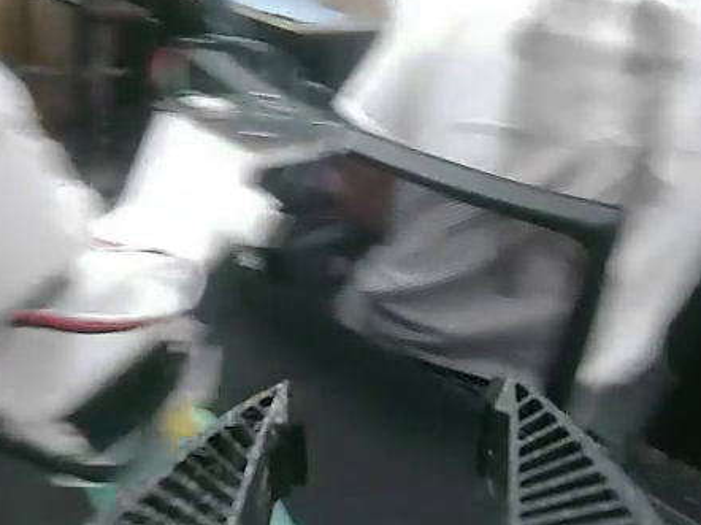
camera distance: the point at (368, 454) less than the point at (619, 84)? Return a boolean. True
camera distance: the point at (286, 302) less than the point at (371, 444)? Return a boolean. False
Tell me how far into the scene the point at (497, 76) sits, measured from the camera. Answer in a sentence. The point at (497, 76) lies at roughly 64.6 centimetres from the camera.
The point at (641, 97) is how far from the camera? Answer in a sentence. The camera is separated from the point at (641, 97) by 60.1 centimetres.
